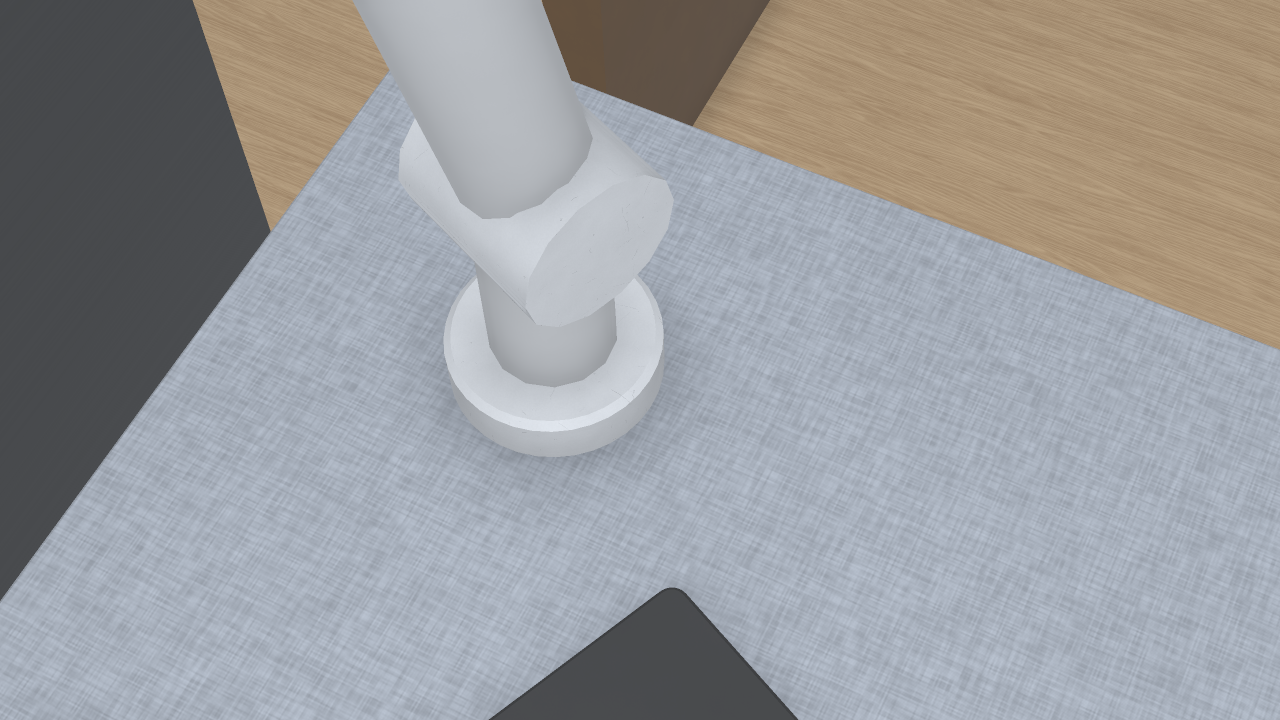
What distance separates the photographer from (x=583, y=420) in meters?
0.947

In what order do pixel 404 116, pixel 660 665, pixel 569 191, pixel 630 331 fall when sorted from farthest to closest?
1. pixel 404 116
2. pixel 630 331
3. pixel 660 665
4. pixel 569 191

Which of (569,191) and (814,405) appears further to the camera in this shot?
(814,405)

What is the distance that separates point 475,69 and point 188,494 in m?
0.353

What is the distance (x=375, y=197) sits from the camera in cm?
106.4

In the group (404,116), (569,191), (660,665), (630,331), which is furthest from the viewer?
(404,116)

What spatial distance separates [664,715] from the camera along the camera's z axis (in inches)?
34.91

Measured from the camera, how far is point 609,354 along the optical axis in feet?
3.163

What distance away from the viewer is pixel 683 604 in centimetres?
91.6

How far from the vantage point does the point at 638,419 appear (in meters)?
0.977

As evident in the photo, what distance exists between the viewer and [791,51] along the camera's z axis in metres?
2.296

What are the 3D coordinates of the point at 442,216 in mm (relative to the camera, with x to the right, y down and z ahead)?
(-90, -66, 856)

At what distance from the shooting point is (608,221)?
83.3 cm

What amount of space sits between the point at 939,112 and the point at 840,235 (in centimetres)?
124.4

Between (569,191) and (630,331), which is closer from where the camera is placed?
(569,191)

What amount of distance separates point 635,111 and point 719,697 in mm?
368

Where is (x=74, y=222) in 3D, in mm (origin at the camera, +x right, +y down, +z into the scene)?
(-372, -90, 1231)

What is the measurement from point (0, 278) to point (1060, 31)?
1.492 m

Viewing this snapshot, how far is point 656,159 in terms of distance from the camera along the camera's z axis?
1.073 metres

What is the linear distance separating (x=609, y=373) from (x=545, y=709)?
0.176m

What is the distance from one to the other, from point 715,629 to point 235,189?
0.659 meters

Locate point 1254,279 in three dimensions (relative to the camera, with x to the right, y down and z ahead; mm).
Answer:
(691, -90, 2105)

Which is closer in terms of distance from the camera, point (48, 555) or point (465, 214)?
point (465, 214)
